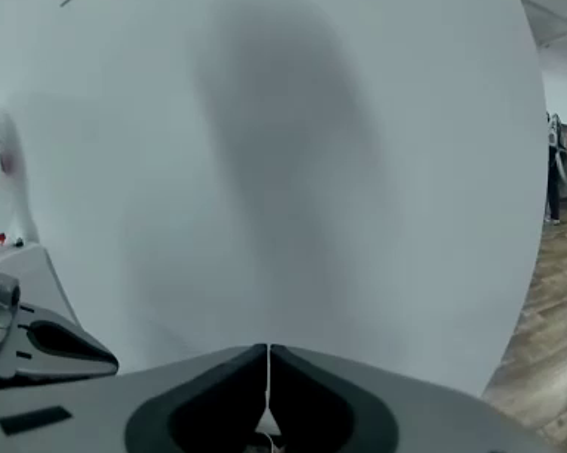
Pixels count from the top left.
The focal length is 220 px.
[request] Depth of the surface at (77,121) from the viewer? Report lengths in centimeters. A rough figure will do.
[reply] 33 cm.
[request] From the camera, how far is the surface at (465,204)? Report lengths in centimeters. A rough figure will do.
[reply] 34 cm.
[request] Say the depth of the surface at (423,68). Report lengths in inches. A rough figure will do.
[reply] 11 in.
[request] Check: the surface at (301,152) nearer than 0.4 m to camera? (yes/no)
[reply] Yes.
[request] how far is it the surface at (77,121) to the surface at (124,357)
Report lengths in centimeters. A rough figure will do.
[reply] 66 cm.
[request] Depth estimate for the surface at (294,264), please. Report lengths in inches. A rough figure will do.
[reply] 15 in.
